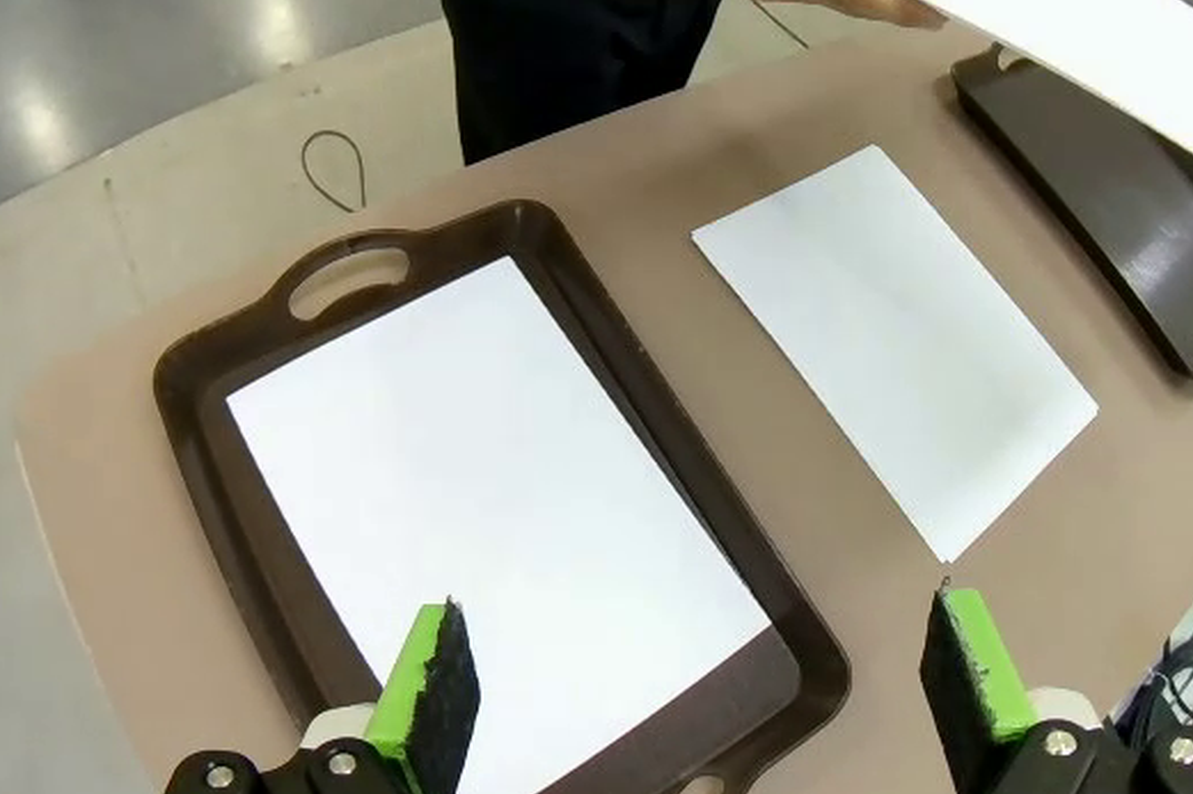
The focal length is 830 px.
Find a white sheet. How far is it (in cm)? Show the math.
Position in the image: (933, 369)
Endpoints: (790, 186), (1023, 489)
Apparent size = √((1023 − 790)² + (489 − 186)²) = 382 px
Actual size ≈ 29.7 cm
Distance = focal length × actual size / apparent size = 830 × 29.7 / 382 = 64.5 cm
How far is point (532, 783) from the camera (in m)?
0.411
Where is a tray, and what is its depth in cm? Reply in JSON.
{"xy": [722, 731], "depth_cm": 44.9}
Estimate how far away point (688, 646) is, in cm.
46.7
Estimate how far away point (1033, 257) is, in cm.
68.1
